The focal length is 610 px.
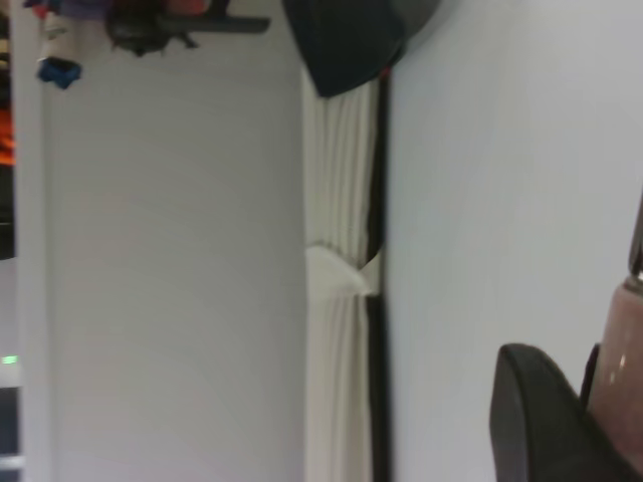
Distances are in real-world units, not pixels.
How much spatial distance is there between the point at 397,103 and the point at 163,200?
0.626 m

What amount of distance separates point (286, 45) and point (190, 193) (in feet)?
1.411

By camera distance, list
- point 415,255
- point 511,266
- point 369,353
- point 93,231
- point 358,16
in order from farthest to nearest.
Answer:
point 93,231
point 369,353
point 415,255
point 358,16
point 511,266

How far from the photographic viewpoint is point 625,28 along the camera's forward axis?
0.530m

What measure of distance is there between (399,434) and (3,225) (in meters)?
3.342

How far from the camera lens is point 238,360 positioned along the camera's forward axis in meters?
1.528

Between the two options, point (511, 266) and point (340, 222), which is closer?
point (511, 266)

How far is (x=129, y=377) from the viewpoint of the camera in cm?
147.0

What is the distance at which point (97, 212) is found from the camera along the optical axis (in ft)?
4.738

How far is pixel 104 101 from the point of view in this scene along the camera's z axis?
1439 millimetres

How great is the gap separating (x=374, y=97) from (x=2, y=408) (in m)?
4.219

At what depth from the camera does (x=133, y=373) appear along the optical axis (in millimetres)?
1472

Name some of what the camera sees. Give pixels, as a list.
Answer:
- pink spoon (620, 340)

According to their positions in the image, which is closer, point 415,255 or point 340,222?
point 415,255

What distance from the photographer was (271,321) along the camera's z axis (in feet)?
5.071

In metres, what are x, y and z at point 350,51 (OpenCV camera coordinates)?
(0.038, -0.349, 1.092)

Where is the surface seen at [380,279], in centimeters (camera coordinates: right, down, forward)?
(10.8, 6.5, 128.2)

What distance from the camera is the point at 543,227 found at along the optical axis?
667mm
